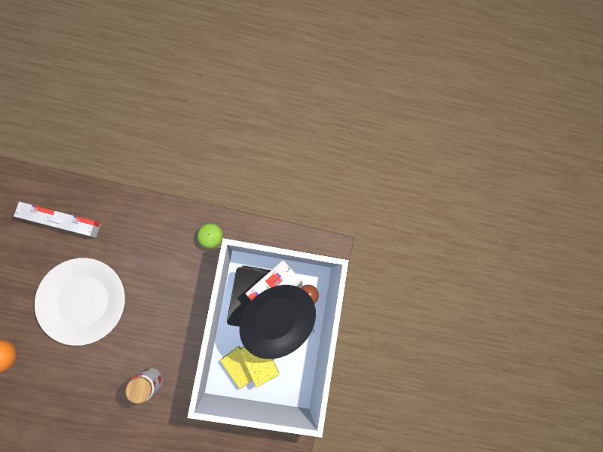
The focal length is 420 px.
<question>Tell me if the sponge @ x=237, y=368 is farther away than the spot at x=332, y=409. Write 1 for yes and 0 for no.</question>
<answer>0</answer>
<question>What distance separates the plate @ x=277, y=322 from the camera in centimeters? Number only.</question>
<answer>97.9</answer>
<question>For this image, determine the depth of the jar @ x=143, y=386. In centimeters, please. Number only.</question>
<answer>96.7</answer>
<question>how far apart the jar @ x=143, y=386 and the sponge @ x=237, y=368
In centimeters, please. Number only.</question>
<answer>22.5</answer>
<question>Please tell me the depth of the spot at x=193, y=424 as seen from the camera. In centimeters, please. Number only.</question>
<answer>106.7</answer>
